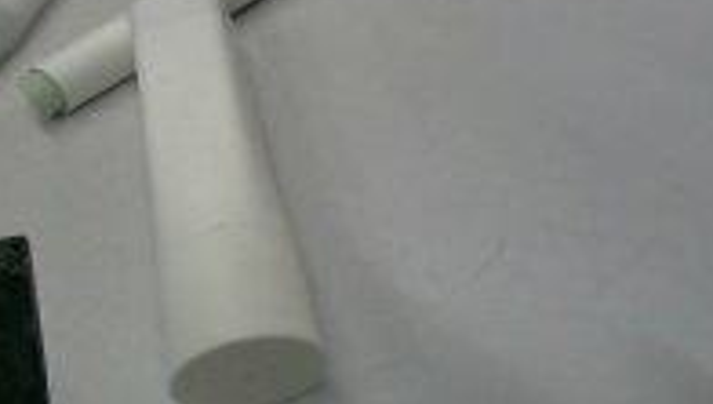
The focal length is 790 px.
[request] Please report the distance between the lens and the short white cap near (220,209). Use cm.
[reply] I'd say 12.9 cm.
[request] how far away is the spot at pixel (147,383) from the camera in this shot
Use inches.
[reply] The camera is 5.5 in from the spot at pixel (147,383).
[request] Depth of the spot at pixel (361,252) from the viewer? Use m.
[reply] Roughly 0.145 m from the viewpoint.
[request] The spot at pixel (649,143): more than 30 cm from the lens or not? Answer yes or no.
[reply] No
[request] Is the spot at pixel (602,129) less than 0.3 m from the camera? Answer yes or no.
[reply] Yes
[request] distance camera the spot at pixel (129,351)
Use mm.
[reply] About 143 mm from the camera.
